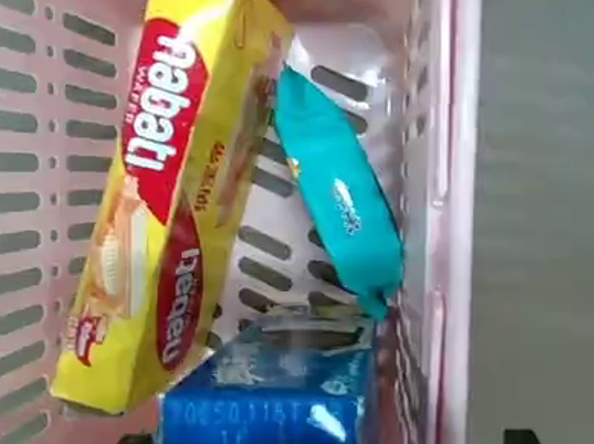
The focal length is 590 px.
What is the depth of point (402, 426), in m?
0.256
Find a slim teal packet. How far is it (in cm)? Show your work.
Pixel: (326, 156)
Edges: (287, 68), (387, 297)
Size in pixels = √((387 − 287)² + (297 − 68)²) = 250 px
Real size ≈ 12.4 cm
Depth = focal length × real size / size in pixels = 590 × 12.4 / 250 = 29.3 cm
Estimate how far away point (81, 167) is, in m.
0.293
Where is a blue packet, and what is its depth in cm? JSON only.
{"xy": [271, 424], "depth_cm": 16.9}
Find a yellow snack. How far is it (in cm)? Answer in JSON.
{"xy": [214, 38], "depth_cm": 24.3}
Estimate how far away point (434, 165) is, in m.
0.192
